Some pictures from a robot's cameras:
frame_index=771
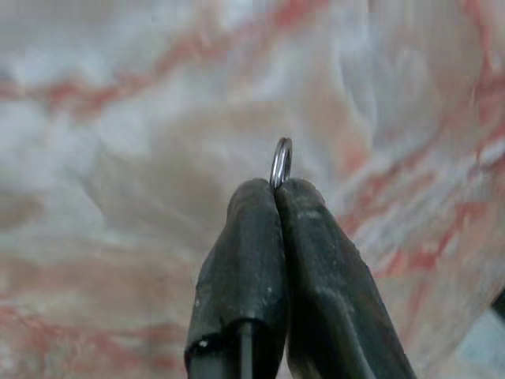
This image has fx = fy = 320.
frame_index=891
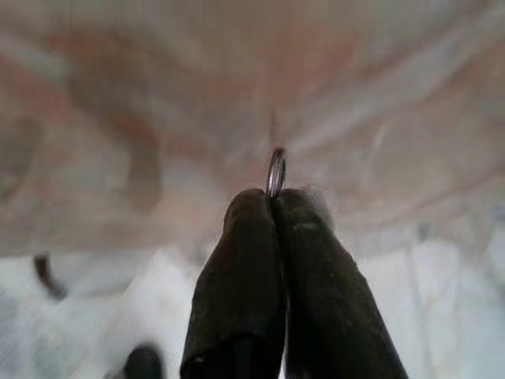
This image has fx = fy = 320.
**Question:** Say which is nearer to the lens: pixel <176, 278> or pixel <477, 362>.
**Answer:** Looks like pixel <176, 278>.

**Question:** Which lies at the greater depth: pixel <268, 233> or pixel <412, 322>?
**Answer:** Pixel <412, 322>, by depth.

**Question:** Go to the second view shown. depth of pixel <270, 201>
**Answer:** Around 8.6 centimeters.

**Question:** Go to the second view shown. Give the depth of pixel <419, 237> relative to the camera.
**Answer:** Pixel <419, 237> sits about 82.1 centimeters away.

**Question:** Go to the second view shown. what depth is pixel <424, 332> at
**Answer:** That's 76.4 centimeters.

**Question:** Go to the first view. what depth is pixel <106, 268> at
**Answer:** 22.8 centimeters from the camera.

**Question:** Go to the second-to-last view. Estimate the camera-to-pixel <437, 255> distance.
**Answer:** Somewhere near 36.6 centimeters.

